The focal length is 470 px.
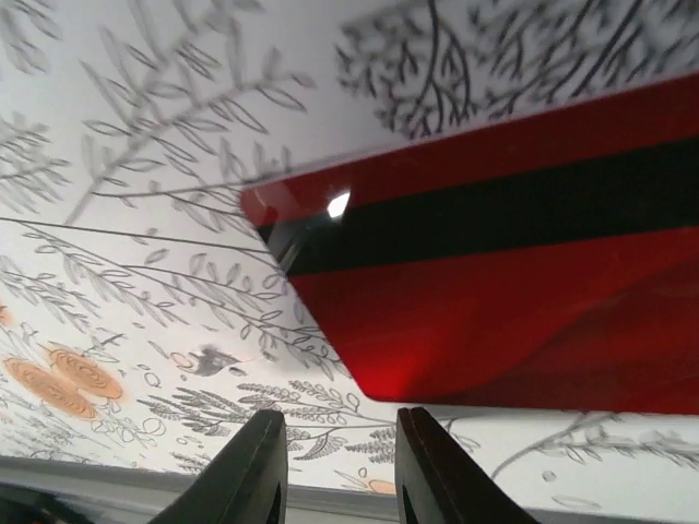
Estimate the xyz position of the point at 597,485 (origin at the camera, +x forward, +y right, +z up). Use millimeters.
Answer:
(92, 49, -44)

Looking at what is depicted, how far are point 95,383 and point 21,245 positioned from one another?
0.213 ft

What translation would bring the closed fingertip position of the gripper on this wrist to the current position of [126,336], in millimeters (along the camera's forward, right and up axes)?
(24, -57, 15)

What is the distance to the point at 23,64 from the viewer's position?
0.221 feet

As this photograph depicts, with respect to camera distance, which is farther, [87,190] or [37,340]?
[37,340]

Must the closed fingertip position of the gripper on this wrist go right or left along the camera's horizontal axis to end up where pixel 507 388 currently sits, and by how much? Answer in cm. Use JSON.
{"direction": "right", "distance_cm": 2.7}

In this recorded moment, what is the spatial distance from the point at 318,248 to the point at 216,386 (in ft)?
0.22

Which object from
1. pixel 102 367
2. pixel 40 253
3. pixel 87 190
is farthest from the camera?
pixel 102 367

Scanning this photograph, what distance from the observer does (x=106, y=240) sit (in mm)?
92

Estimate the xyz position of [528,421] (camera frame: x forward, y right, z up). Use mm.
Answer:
(85, 32, -29)

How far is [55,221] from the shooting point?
93 millimetres

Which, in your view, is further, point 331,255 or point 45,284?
point 45,284

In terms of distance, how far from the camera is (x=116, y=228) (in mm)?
88

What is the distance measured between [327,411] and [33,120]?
81mm

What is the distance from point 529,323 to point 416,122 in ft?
0.11

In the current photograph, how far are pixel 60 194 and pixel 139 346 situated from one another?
4.9 cm

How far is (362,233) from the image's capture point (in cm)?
6.7

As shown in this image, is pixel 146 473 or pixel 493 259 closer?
pixel 493 259

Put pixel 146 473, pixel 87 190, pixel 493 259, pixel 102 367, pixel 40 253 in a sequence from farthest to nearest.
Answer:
pixel 146 473, pixel 102 367, pixel 40 253, pixel 87 190, pixel 493 259

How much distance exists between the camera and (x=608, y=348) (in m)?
0.07

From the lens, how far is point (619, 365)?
6.8cm

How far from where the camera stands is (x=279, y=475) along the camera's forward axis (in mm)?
86

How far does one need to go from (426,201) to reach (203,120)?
3.2cm

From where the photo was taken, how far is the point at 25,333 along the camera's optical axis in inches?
5.61

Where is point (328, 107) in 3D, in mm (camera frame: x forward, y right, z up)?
(56, -3, 18)

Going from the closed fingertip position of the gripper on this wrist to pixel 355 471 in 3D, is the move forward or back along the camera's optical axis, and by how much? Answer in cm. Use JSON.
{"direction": "forward", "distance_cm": 3.2}

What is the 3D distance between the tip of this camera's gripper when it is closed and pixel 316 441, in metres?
0.03
